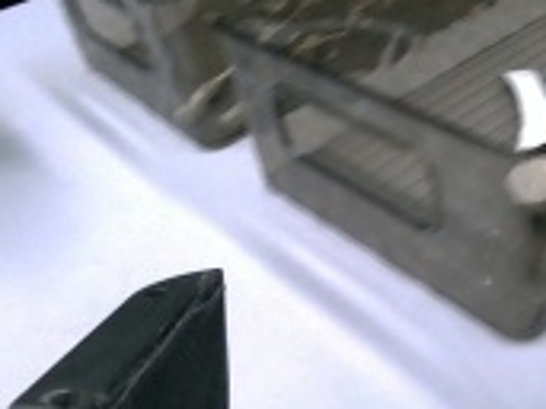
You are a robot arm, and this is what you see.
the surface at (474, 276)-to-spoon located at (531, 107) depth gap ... 84 mm
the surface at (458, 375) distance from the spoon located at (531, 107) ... 142 mm
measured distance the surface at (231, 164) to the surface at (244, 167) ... 7 mm
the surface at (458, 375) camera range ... 214 mm
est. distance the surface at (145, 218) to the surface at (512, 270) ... 176 mm
